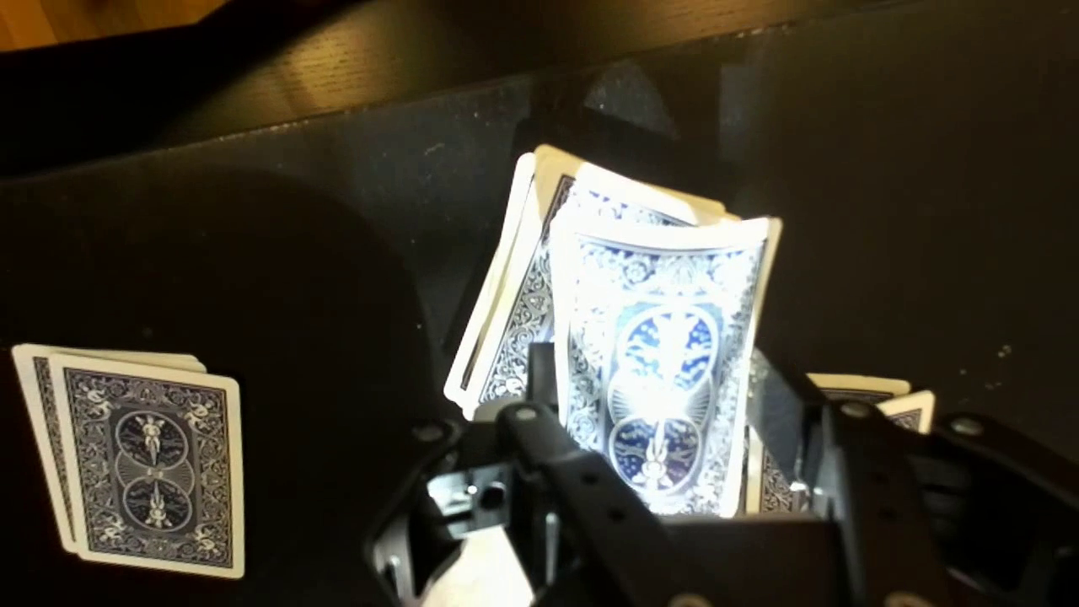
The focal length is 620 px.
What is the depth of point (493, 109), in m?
0.179
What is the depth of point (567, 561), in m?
0.091
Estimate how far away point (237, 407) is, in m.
0.217
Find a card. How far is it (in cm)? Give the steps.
Location: (147, 416)
Opposite edges: (67, 467), (241, 464)
Span in pixels = √((241 − 67)² + (467 − 464)²) = 174 px
True span ≈ 6.6 cm
Distance from the camera = focal length × true span / span in pixels = 620 × 6.6 / 174 = 23.5 cm
